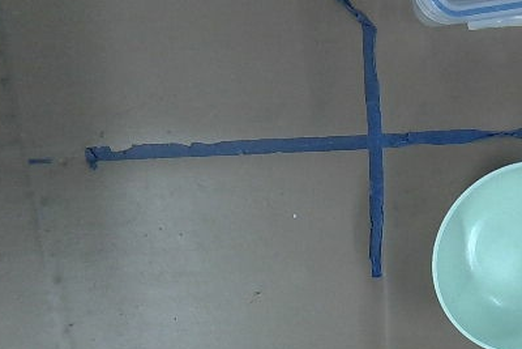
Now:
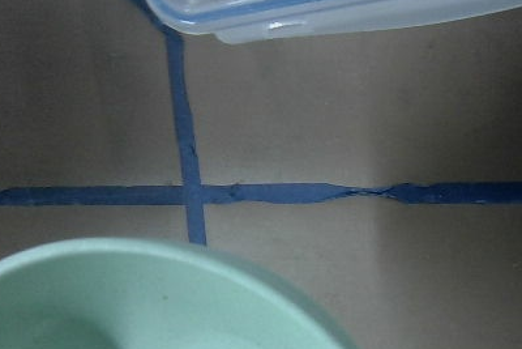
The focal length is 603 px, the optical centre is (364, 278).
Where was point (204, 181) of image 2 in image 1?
[385, 130]
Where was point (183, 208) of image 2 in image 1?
[367, 151]
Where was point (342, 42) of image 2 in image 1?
[490, 32]
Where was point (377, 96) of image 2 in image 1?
[512, 68]
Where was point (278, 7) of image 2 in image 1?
[515, 7]
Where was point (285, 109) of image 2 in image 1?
[448, 78]
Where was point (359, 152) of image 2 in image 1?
[498, 106]
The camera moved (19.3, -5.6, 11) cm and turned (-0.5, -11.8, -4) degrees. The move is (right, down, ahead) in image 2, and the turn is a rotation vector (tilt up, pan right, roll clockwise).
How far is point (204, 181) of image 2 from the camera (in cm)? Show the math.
Match in image 1: (385, 130)
Lens distortion: small
Without the rotation = (385, 130) rotated by (0.5, 11.8, 4) degrees = (523, 126)
Shift in x = 523 - 204 = 319 px
Pixels from centre = 523 - 364 = 159 px
Depth = (focal length * move right - pixels from centre * move ahead) / shift = (603 * 19.3 - 159 * 11) / 319 = (11637.9 - 1749) / 319 = 9888.9 / 319 = 31.0 cm
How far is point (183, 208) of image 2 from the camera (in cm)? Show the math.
Match in image 1: (367, 151)
Lens distortion: small
Without the rotation = (367, 151) rotated by (0.5, 11.8, 4) degrees = (503, 147)
Shift in x = 503 - 183 = 320 px
Pixels from centre = 503 - 364 = 139 px
Depth = (focal length * move right - pixels from centre * move ahead) / shift = (603 * 19.3 - 139 * 11) / 320 = (11637.9 - 1529) / 320 = 10108.9 / 320 = 31.6 cm
